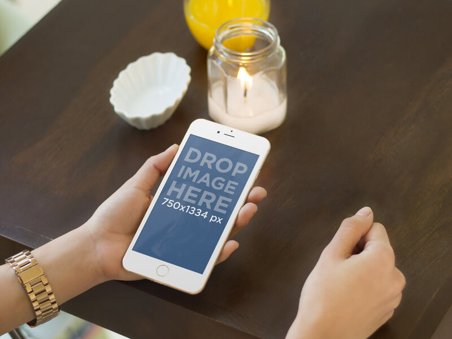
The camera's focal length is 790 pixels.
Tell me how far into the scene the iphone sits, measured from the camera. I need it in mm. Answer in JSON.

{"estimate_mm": 626}

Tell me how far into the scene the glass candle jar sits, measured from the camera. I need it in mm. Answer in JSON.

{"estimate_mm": 684}

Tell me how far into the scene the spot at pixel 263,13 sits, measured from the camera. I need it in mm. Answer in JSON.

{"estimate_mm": 754}

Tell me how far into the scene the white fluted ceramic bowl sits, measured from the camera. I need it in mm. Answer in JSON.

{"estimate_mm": 755}

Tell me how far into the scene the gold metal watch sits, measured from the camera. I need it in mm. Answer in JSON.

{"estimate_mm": 611}

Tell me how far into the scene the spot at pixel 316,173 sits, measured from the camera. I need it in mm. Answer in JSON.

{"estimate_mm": 679}

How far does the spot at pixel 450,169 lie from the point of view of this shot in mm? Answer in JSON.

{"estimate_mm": 673}

